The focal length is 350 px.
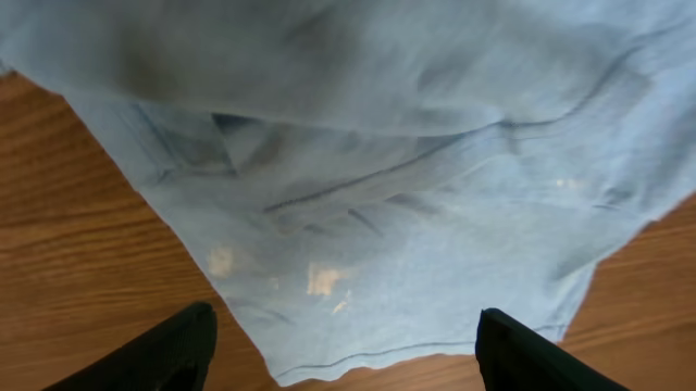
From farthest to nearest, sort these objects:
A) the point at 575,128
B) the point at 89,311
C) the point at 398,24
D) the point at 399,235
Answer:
the point at 89,311
the point at 399,235
the point at 575,128
the point at 398,24

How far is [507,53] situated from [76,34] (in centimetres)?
15.2

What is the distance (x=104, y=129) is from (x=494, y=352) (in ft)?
0.513

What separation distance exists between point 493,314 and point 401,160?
8.1 cm

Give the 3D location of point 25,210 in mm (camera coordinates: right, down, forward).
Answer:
(-146, 6, 158)

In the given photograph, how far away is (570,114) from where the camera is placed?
145 millimetres

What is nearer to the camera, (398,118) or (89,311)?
(398,118)

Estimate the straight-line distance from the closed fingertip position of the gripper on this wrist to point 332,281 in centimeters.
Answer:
9.8

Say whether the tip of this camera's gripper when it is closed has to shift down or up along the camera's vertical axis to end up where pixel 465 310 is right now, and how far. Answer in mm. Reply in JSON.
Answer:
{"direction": "down", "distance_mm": 35}

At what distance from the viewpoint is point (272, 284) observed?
191mm

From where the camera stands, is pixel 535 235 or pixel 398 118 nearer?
pixel 398 118

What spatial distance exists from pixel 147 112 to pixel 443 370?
24.5 cm

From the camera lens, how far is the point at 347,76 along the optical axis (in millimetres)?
132

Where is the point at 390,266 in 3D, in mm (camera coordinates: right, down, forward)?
(22, 37, 188)

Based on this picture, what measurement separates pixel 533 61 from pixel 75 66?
167mm

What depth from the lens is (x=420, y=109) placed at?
0.462ft

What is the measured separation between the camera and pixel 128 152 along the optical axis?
0.145m

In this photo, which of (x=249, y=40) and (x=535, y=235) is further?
(x=535, y=235)

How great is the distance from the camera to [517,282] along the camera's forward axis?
0.201 m

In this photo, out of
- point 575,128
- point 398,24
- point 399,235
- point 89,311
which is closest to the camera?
point 398,24

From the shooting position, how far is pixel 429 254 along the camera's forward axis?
0.607ft

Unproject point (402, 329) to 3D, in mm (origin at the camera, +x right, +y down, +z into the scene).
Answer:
(33, 83, 219)

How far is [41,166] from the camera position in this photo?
0.147m

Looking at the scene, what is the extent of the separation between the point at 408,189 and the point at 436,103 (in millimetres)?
41

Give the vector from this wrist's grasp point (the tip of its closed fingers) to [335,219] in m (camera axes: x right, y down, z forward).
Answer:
(-0.006, -0.022, 0.075)

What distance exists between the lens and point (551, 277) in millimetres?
198

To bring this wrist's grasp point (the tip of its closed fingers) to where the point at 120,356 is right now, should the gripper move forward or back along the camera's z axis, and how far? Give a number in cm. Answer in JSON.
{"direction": "back", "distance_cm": 3.2}
